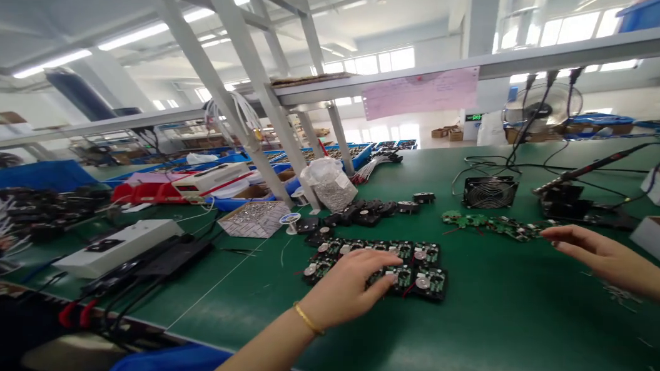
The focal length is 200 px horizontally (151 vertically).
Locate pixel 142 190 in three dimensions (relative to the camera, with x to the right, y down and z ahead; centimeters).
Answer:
(-85.5, 2.7, 119.0)

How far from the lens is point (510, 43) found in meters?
0.278

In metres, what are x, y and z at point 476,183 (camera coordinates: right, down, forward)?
(0.395, -0.006, 0.476)

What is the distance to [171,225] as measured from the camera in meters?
0.782

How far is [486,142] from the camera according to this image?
253.5cm

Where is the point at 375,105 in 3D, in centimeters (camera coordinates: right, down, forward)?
(9.6, -22.6, 40.7)

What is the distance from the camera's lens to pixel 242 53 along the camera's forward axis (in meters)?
0.466

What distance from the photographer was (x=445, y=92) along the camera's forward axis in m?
0.348

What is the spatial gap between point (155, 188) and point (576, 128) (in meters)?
4.643

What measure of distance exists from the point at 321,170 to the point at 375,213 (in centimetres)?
24.6

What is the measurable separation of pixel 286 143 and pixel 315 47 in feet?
1.562

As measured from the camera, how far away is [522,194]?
52.8cm

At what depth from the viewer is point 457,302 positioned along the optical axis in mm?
335

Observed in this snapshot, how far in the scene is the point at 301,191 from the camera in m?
0.773

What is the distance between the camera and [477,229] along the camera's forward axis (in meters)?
0.428

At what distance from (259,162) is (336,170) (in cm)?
23.1
